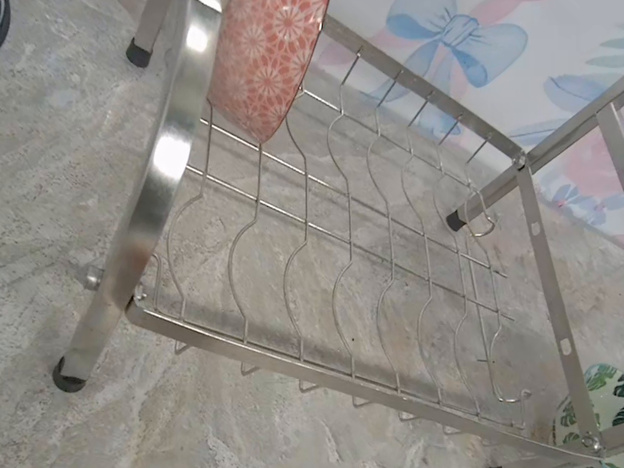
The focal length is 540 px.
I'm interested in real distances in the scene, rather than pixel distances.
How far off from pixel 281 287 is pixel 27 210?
160 mm

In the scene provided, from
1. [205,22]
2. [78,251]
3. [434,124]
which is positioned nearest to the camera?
[205,22]

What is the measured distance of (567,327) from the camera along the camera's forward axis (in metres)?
0.381

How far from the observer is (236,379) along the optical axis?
302mm

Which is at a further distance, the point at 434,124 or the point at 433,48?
the point at 434,124

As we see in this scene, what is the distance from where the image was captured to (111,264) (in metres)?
0.186

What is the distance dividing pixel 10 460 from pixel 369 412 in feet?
0.719

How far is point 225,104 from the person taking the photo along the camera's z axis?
0.306 m

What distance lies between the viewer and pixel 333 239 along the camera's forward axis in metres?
0.419

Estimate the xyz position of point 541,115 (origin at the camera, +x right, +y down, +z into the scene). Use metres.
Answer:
(0.246, -0.113, 0.644)

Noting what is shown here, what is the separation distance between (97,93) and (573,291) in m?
0.519

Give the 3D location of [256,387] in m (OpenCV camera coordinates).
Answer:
(-0.033, 0.086, 0.307)

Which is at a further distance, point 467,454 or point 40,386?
point 467,454

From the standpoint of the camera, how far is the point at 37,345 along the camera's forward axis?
24.5 cm

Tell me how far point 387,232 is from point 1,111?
0.963 feet

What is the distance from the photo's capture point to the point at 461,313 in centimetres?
47.1

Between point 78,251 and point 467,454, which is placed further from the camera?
point 467,454

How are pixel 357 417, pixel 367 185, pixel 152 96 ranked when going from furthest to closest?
pixel 367 185
pixel 152 96
pixel 357 417

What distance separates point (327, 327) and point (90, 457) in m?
0.181

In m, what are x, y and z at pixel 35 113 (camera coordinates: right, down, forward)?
(-0.162, -0.064, 0.316)

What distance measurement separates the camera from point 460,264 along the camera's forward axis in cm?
50.7

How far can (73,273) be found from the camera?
276 mm
